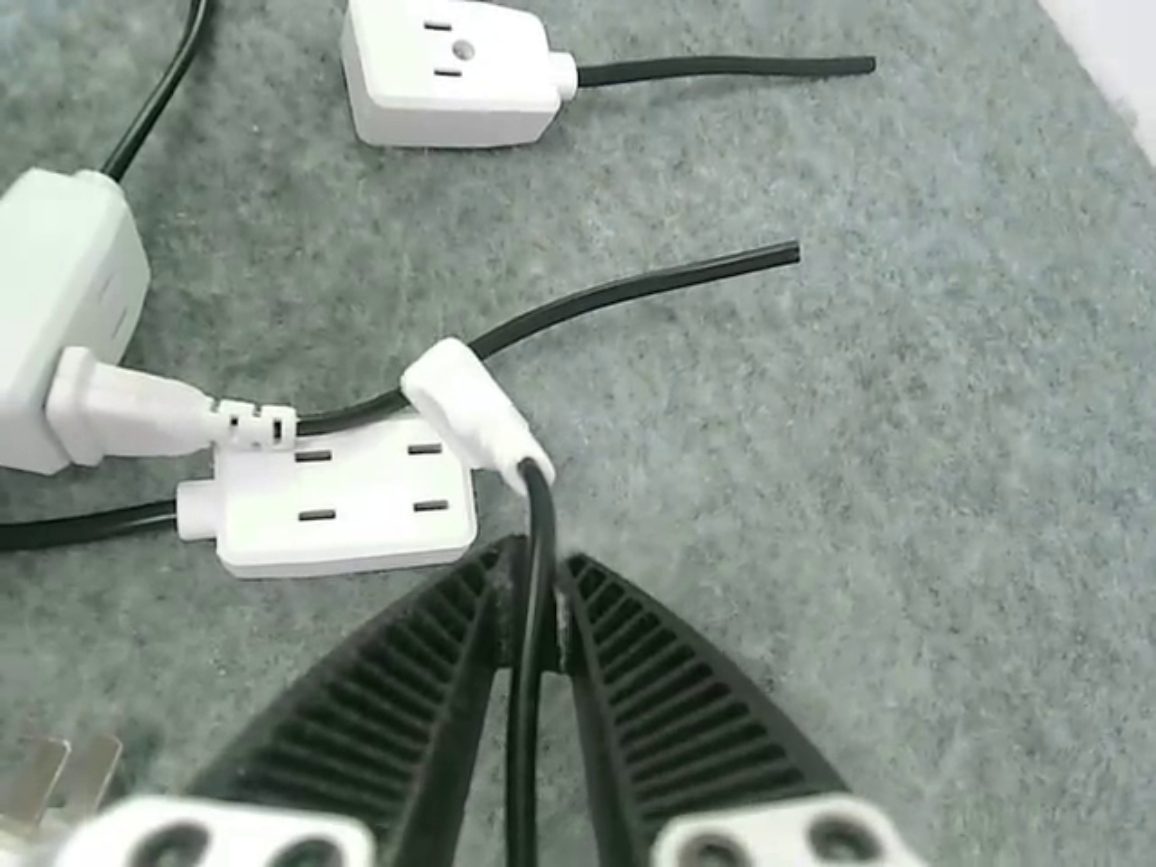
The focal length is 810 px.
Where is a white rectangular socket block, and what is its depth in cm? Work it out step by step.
Position in the image: (371, 497)
Opposite edges: (177, 514), (470, 485)
Apparent span = sqrt((470 - 177)^2 + (514 - 485)^2) = 294 px
Physical span: about 5.6 cm
Distance = focal length * physical span / apparent span = 810 * 5.6 / 294 = 15.4 cm
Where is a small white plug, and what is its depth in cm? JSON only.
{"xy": [447, 383], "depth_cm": 14.6}
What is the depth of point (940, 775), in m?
0.22
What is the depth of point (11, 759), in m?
0.14
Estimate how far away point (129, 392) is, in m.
0.14
